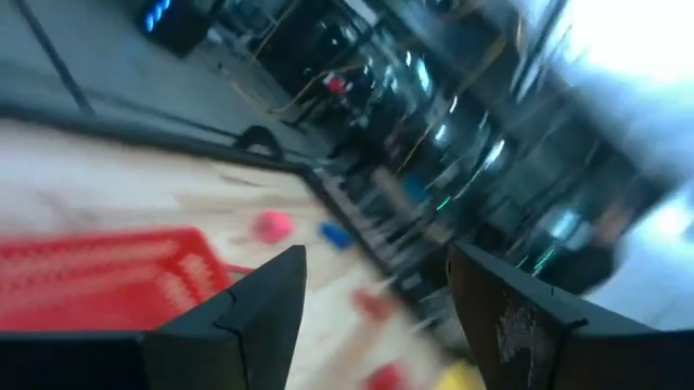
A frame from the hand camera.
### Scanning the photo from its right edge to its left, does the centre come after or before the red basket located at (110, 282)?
Before.

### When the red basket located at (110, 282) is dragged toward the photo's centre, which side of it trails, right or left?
Left.

